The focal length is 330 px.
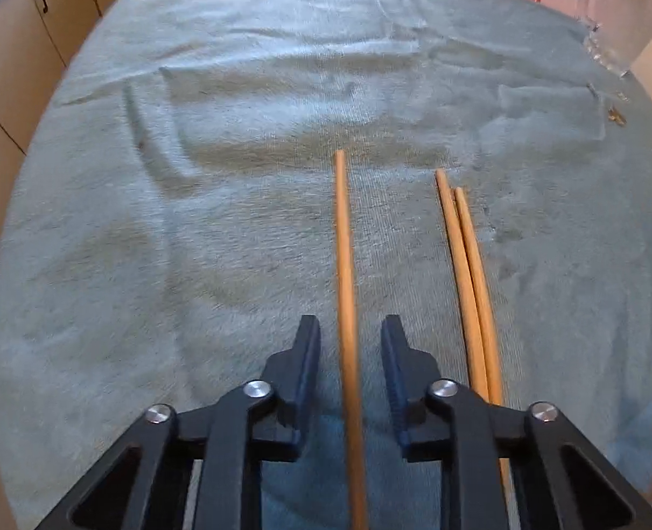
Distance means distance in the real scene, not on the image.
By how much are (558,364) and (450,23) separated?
28.8cm

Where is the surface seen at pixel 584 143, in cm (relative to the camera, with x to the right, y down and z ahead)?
(20.8, -9.5, 19.3)

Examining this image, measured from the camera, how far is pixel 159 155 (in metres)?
0.160

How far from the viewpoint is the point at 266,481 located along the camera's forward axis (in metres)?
0.116

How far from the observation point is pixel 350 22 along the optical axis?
212 mm

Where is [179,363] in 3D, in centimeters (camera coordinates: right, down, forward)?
(-6.4, 4.3, 12.9)

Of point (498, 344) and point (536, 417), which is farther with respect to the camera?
point (498, 344)

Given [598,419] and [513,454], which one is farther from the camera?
[598,419]

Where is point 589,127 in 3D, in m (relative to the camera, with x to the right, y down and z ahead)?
(0.228, -0.116, 0.201)

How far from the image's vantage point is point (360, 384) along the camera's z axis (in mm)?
133

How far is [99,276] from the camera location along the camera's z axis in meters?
0.137

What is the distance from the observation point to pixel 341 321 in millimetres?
138

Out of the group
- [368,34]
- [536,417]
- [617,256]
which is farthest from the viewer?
[368,34]

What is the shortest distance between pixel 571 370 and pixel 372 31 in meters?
0.271

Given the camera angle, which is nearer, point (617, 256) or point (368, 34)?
point (617, 256)

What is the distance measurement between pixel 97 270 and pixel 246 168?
0.309ft

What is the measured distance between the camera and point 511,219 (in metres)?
0.163

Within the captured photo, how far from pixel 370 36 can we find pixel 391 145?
111 mm

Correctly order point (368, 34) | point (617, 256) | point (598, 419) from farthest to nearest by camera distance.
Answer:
point (368, 34) → point (617, 256) → point (598, 419)

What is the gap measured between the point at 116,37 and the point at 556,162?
0.376 metres

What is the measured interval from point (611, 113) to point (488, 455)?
1.173 feet

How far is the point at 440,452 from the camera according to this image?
0.232 ft

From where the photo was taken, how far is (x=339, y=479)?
0.389 feet
